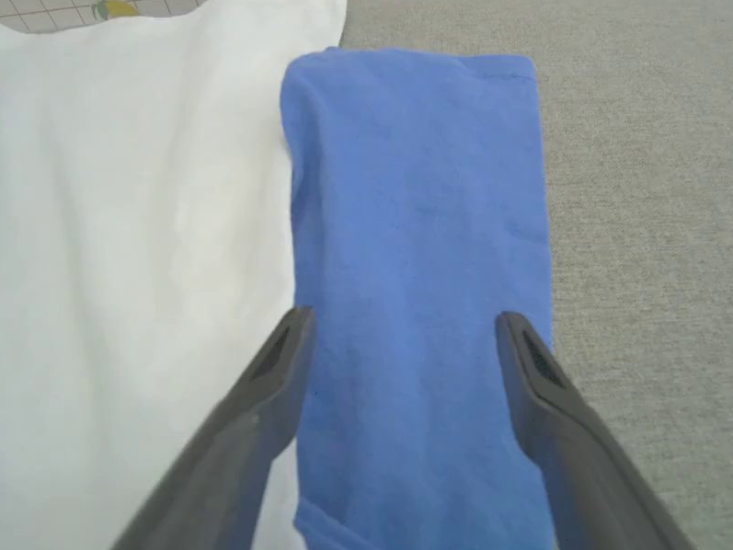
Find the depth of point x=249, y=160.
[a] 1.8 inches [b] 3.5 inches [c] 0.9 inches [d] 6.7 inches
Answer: [d]
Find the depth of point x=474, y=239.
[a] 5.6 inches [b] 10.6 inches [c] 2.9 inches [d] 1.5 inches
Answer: [a]
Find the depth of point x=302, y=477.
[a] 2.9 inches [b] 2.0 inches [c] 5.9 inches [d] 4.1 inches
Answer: [d]
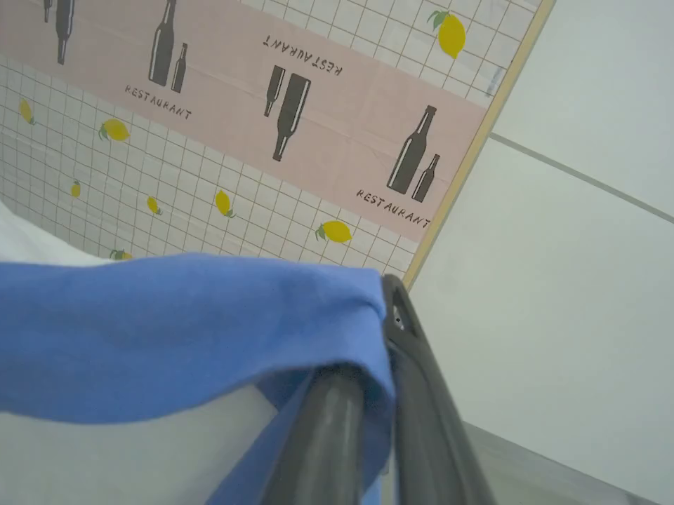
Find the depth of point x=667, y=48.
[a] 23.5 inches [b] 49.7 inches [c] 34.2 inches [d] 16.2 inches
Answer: [a]
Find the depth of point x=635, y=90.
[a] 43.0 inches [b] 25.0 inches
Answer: [b]
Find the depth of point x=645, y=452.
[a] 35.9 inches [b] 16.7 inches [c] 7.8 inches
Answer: [a]
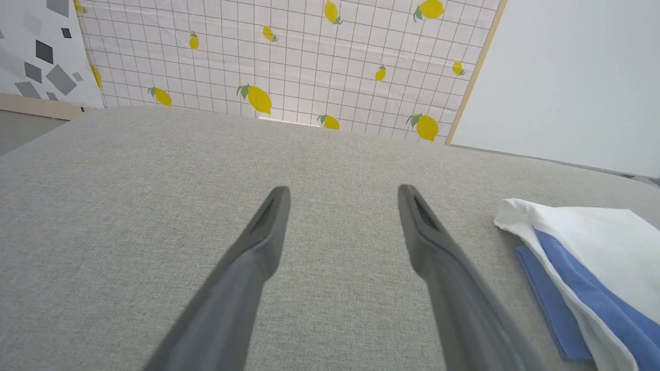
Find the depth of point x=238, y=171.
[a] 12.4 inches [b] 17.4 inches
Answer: [a]
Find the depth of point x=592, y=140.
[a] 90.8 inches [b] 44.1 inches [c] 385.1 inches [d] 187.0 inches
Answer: [b]
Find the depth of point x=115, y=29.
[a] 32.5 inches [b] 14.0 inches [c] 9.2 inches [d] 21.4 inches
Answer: [a]
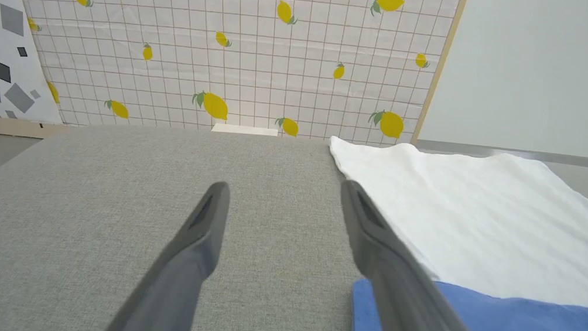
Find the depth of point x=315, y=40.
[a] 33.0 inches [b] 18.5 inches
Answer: [a]
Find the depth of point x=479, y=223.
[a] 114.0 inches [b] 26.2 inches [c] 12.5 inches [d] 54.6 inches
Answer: [c]
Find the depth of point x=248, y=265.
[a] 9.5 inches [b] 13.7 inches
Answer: [a]
